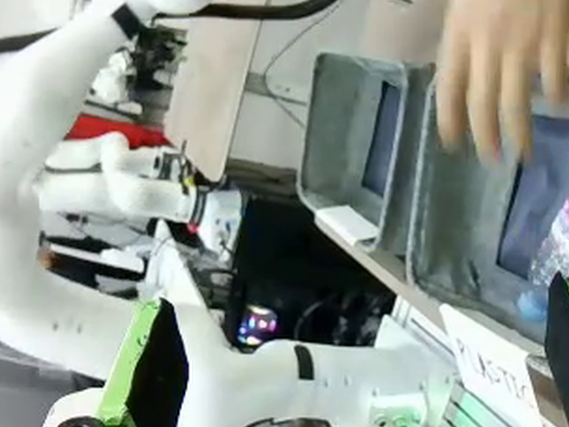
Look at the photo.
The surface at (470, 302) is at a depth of 64.8 cm.
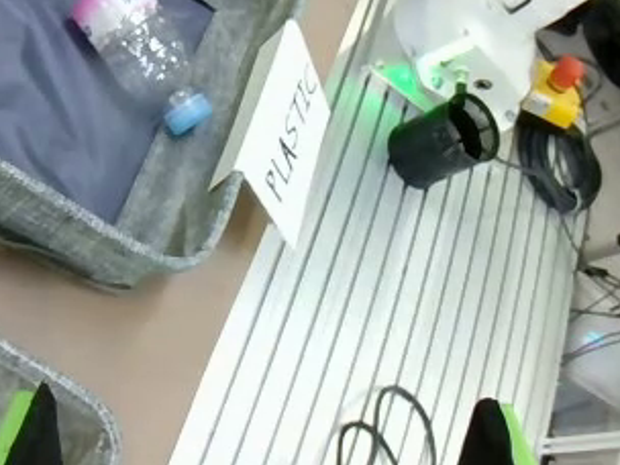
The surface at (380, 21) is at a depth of 88.3 cm.
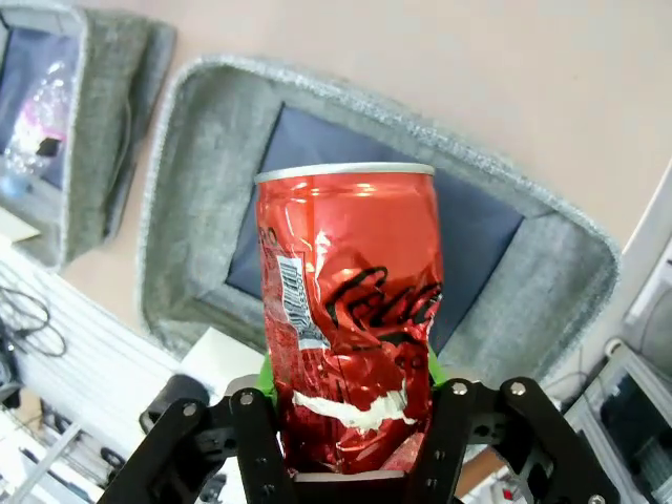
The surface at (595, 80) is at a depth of 23.9 cm.
